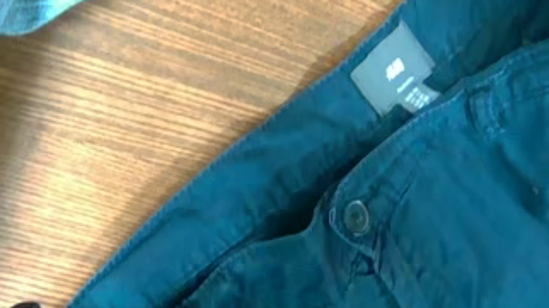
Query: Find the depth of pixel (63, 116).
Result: Somewhere near 23.4 centimetres.
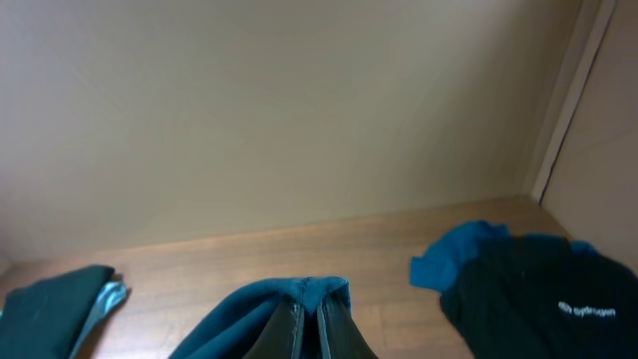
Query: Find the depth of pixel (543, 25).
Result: Somewhere near 64.2 centimetres.
